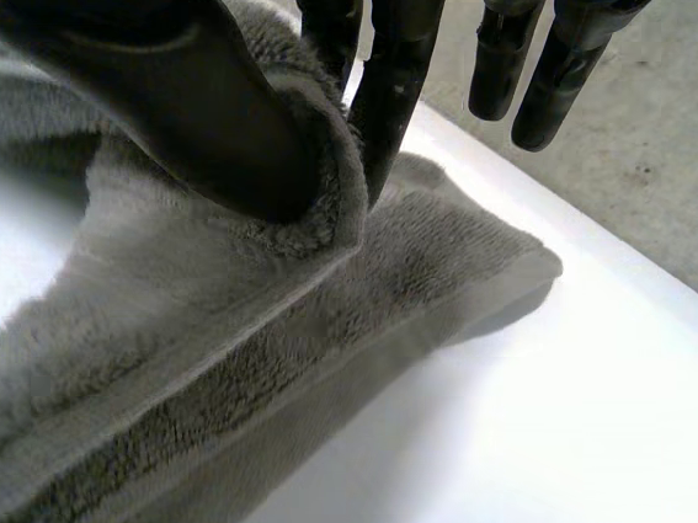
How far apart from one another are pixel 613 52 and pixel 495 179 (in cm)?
20.4

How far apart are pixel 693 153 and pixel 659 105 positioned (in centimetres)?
6.4

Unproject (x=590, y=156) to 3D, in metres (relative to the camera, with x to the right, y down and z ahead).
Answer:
(0.289, -0.126, 0.581)

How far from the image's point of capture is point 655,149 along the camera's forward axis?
1.773 ft

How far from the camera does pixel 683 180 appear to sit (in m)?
0.529

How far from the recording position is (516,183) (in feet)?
1.839

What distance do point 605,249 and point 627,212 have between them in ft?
0.295

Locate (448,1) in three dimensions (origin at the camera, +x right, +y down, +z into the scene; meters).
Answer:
(0.135, -0.353, 0.652)

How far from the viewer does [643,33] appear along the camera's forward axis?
52.9 centimetres

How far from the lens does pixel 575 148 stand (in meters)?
0.590

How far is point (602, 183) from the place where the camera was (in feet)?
1.897

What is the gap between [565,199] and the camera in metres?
0.604

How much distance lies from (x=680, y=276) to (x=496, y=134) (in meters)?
0.274

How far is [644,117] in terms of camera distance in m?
0.542

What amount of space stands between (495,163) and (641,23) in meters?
0.211

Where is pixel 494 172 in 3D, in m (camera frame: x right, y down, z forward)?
(0.165, -0.101, 0.551)

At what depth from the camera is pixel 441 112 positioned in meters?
0.685
